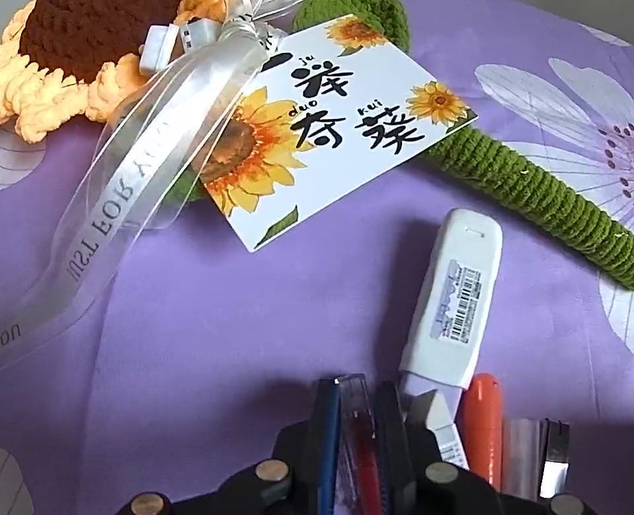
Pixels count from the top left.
I'd like the distance from the camera to pixel (x=633, y=508).
1. 2.4 centimeters 2. 4.9 centimeters 3. 10.0 centimeters

3.

From the camera, how far is pixel (x=622, y=361)?
1. 13.2 centimeters 2. 23.2 centimeters

1.

Looking at this photo, what's the depth of pixel (x=267, y=404)?
1. 18.2 centimeters 2. 12.8 centimeters

2.

If I'm looking through this camera, how far away is pixel (x=393, y=346)?
1. 13.8 centimeters 2. 8.6 centimeters

1.

Give the 3D distance separating pixel (x=67, y=396) and pixel (x=393, y=346).
1. 44.2 centimeters 2. 23.5 centimeters 3. 12.5 centimeters

3.

How far away does pixel (x=72, y=278) sit from the point where this was shot?
1. 20.0 centimeters 2. 5.9 centimeters 3. 13.3 centimeters 4. 8.8 centimeters

3.

